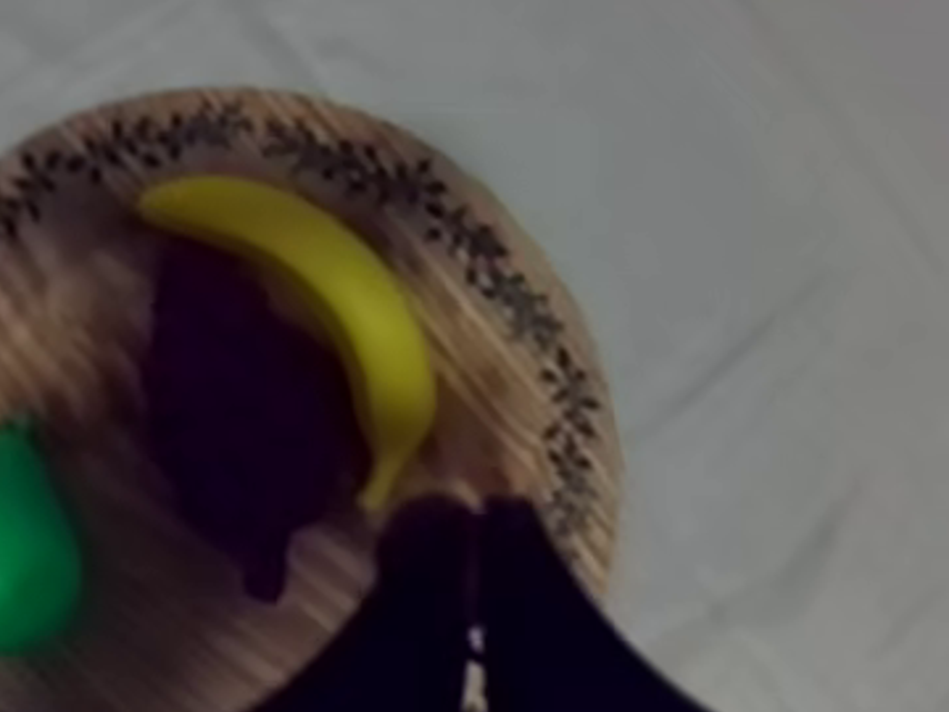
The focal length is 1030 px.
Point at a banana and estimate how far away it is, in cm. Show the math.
Location: (322, 304)
Edges: (217, 175), (420, 445)
Size in the image = √((420 - 217)² + (445 - 175)²) = 338 px
Actual size ≈ 12.6 cm
Depth = focal length × actual size / size in the image = 1030 × 12.6 / 338 = 38.4 cm
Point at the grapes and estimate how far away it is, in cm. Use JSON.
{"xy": [238, 417], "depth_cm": 33.2}
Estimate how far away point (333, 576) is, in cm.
37.3
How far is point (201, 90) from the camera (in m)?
0.39
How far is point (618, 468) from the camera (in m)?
0.41
